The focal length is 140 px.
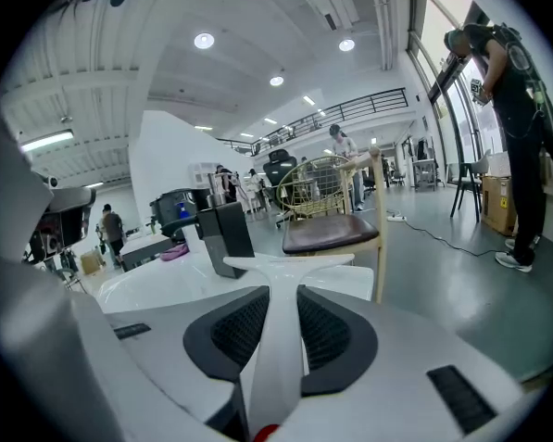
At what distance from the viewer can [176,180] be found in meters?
3.138

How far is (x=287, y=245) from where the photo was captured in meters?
0.474

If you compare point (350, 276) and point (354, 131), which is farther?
point (354, 131)

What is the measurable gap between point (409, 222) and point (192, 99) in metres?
8.024

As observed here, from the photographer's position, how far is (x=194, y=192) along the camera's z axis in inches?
10.27

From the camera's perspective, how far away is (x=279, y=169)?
1.819 metres

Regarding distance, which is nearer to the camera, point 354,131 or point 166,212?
point 166,212

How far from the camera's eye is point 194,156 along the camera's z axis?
3527 mm

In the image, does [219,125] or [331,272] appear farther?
[219,125]

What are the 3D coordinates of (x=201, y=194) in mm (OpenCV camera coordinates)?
(-155, -54, 267)

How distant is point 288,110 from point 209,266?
24.075ft

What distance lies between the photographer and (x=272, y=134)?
6437 mm

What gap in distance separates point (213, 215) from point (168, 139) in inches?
173.47

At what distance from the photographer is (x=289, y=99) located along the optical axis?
4915 millimetres

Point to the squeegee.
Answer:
[274, 345]

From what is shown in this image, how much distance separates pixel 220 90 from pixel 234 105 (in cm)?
129.0

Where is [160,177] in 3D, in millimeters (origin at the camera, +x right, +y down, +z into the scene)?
(-2860, -1028, 2800)

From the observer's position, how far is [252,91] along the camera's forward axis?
4743 millimetres
